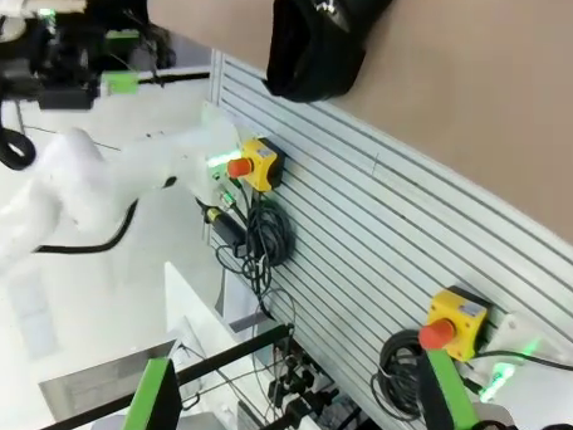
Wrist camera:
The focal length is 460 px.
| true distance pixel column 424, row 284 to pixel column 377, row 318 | 5.6 inches |
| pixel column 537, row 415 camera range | 19.8 inches |
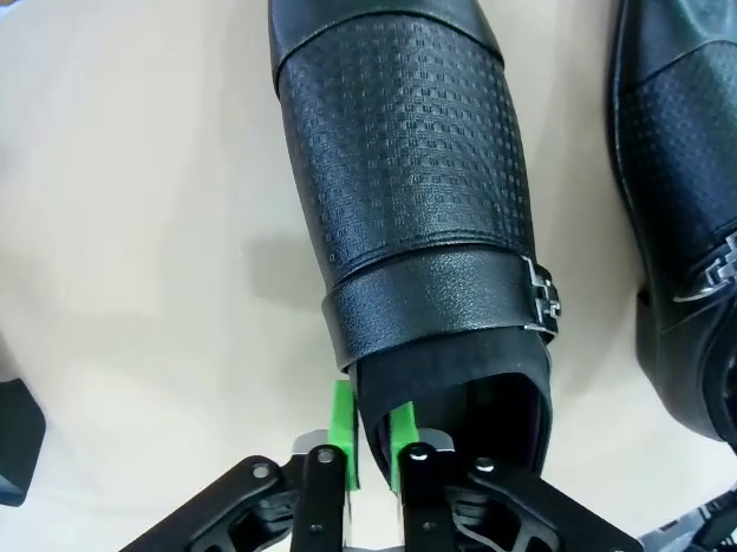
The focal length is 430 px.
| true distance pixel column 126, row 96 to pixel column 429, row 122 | 5.1 inches |
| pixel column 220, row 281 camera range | 7.6 inches |
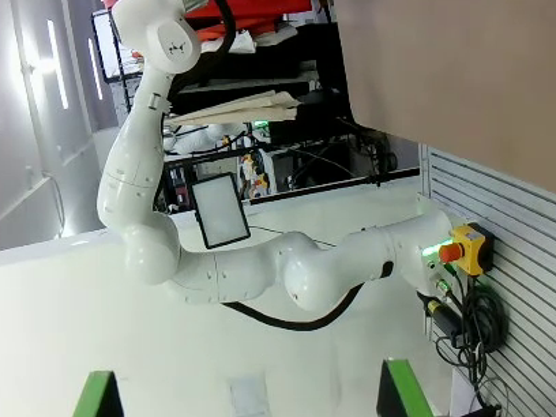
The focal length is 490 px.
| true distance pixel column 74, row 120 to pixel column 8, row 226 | 102.5 inches |
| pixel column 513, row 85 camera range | 22.4 inches |
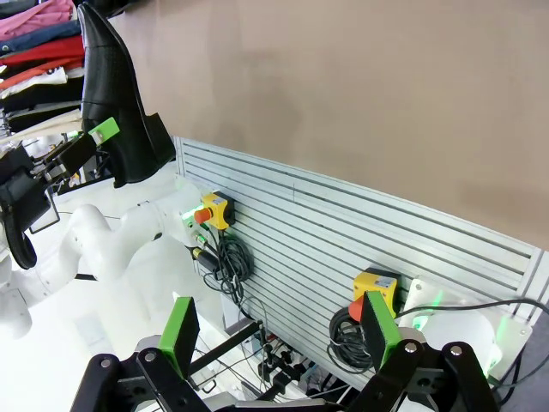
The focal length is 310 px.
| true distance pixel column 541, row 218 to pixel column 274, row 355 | 32.7 inches |
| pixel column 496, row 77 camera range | 8.6 inches |
